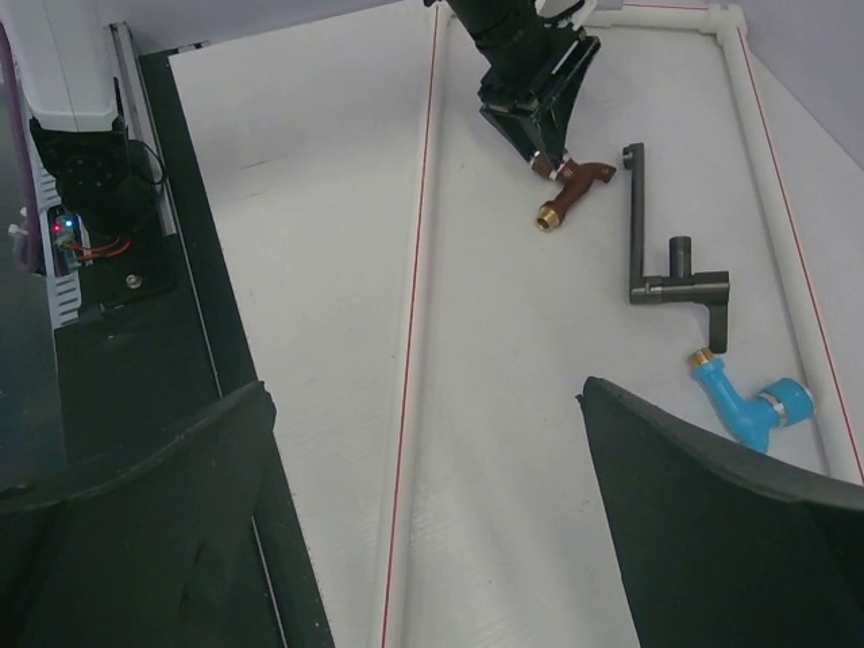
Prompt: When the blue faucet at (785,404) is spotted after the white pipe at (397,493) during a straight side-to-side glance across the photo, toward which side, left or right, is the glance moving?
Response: right

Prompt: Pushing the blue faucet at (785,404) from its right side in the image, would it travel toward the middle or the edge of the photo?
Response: the middle

